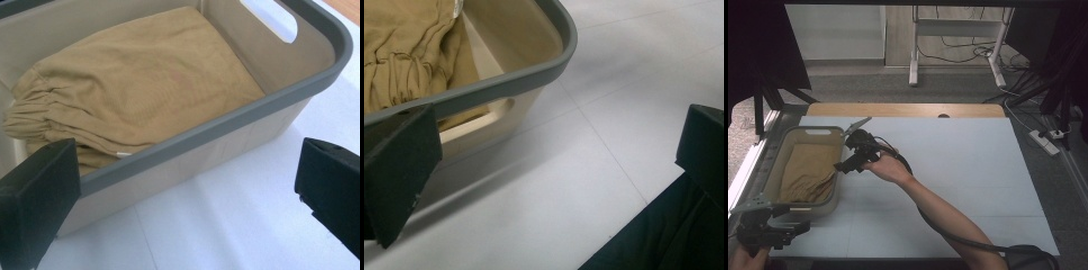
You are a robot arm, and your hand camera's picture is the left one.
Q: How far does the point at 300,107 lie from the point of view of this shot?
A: 17.9cm
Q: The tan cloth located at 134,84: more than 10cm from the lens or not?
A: Yes
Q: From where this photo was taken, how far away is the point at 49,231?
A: 6.8cm
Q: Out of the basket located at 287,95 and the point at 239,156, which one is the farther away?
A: The point at 239,156
